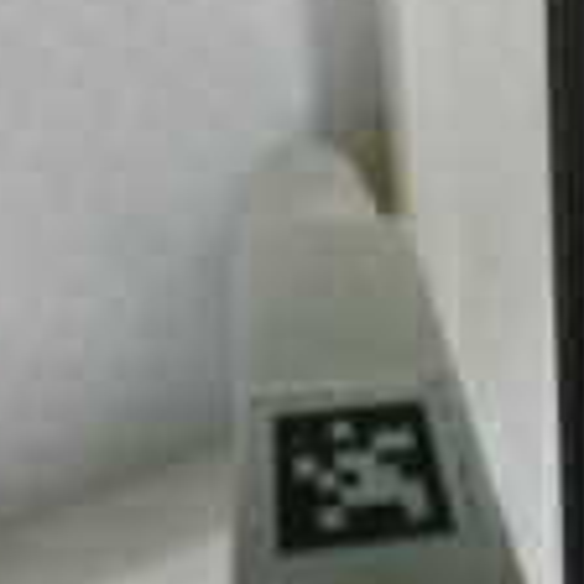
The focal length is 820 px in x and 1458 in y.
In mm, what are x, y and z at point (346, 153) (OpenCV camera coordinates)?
(12, -17, 180)

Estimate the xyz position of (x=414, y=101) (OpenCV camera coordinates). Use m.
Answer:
(0.023, -0.020, 0.153)

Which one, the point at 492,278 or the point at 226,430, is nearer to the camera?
the point at 492,278

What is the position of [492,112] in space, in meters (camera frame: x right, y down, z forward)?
(0.038, -0.019, 0.154)

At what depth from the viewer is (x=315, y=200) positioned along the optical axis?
16.2cm

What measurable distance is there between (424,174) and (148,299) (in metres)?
0.064

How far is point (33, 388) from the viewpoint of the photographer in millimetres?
183

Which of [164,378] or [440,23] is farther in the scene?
[164,378]

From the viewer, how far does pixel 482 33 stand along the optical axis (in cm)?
15.2

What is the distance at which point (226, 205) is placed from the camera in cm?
18.0

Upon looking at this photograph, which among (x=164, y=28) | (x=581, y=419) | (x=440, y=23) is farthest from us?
(x=581, y=419)

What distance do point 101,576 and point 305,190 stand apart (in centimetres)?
6.0

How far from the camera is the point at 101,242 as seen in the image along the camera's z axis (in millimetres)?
179

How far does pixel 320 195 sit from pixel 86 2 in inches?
2.05

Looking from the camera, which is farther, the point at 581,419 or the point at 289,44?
the point at 581,419

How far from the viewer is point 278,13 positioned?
0.174 meters

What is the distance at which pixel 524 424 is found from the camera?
16.6 cm

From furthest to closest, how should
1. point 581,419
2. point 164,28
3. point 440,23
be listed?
point 581,419 → point 164,28 → point 440,23

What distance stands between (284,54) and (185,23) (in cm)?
2.1

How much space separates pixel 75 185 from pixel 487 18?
0.283ft

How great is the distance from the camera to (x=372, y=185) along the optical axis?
181 mm

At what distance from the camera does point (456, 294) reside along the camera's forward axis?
6.34 inches
